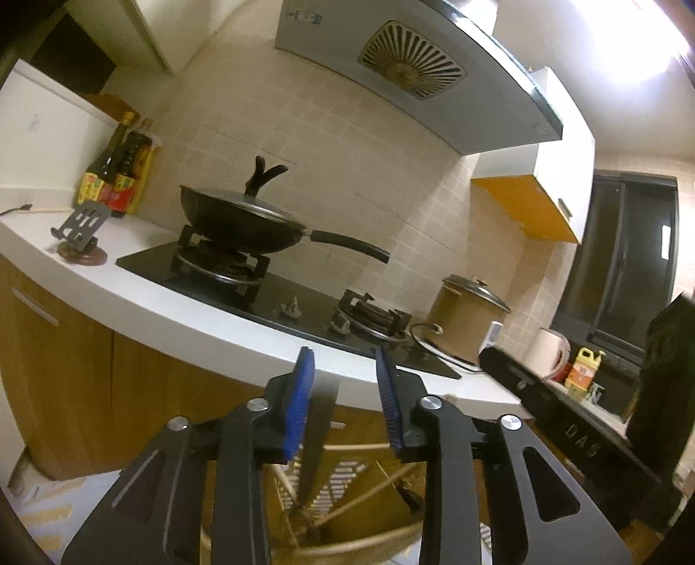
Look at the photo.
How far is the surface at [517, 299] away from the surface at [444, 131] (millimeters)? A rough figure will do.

888 mm

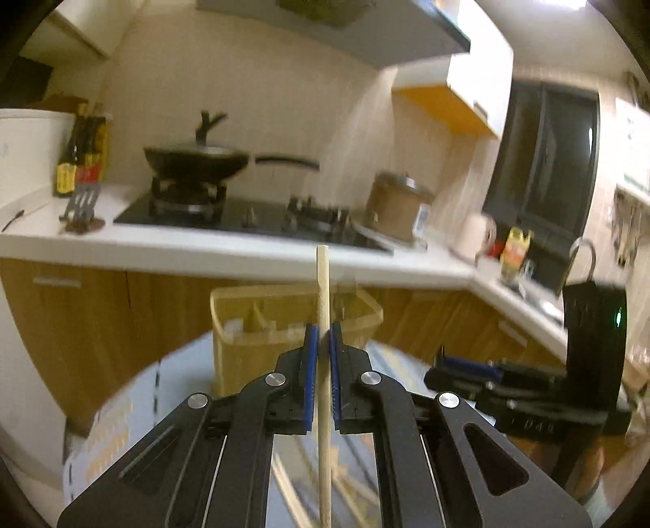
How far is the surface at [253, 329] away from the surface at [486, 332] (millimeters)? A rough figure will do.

860 mm

